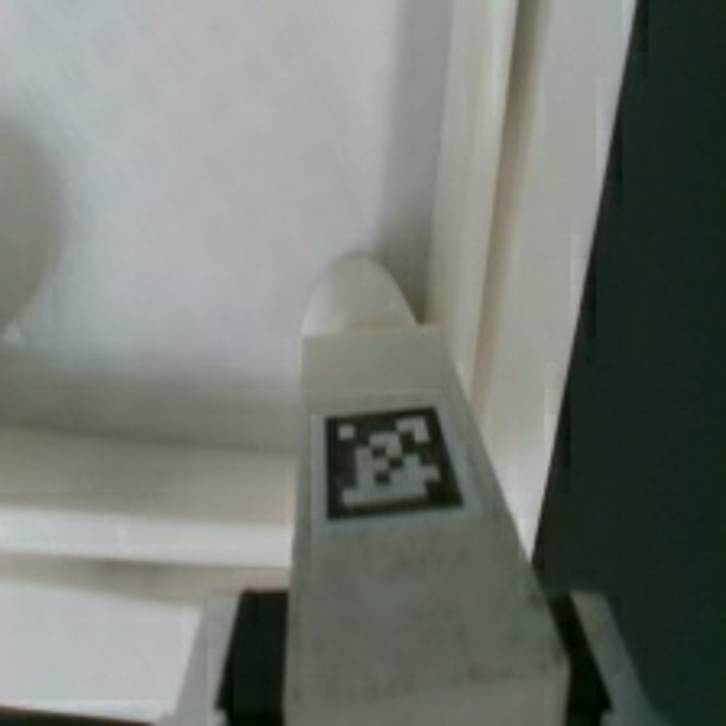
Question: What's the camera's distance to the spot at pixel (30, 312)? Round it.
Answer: 13cm

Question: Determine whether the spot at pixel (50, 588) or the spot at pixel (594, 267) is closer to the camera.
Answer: the spot at pixel (50, 588)

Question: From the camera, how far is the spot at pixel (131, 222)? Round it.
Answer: 13cm

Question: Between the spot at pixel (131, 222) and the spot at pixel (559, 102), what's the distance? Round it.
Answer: 11cm

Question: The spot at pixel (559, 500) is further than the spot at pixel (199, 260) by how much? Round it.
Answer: 3cm

